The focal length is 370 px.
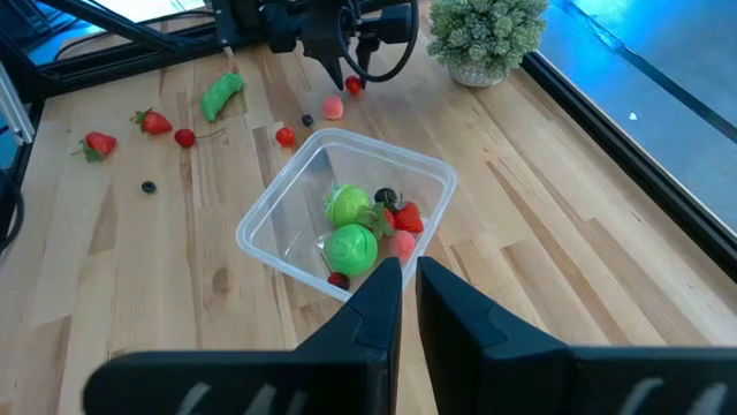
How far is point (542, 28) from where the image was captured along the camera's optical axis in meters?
0.467

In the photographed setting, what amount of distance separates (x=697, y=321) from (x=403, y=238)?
0.908 feet

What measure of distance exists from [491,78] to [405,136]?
0.144 m

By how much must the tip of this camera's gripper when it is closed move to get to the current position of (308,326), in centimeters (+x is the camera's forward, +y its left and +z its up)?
(25.5, 7.3, -9.7)

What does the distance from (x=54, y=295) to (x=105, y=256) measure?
0.060m

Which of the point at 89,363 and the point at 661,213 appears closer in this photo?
the point at 89,363

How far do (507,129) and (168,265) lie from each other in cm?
44.8

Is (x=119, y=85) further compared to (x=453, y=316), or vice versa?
(x=119, y=85)

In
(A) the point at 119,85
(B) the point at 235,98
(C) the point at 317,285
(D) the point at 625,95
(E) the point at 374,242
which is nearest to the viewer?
(C) the point at 317,285

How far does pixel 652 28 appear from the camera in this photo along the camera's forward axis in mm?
1994

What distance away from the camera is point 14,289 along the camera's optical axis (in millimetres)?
413

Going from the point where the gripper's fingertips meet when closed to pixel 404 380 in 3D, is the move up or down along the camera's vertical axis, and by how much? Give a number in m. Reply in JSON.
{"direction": "down", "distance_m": 0.137}

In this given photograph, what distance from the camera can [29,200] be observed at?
49.2cm

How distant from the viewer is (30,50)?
671 millimetres

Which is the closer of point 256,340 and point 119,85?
point 256,340

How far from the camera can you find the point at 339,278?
0.373m

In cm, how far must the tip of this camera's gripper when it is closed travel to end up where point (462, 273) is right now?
28.8

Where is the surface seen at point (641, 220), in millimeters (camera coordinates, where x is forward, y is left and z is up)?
(397, -290, -13)

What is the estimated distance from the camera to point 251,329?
1.204 ft

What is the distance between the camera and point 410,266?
34.2 centimetres

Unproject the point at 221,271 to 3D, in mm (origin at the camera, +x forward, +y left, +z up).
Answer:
(407, 165, -68)

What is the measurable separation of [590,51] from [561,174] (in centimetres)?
190.6

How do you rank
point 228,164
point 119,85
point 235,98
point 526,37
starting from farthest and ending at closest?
1. point 119,85
2. point 235,98
3. point 228,164
4. point 526,37

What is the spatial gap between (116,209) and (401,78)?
1.422ft

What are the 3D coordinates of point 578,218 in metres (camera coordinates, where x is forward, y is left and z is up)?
(0.406, -0.226, -0.010)

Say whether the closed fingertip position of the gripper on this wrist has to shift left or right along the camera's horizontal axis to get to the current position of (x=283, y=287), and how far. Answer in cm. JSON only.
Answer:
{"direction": "left", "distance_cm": 10.3}

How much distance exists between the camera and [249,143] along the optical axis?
0.520m
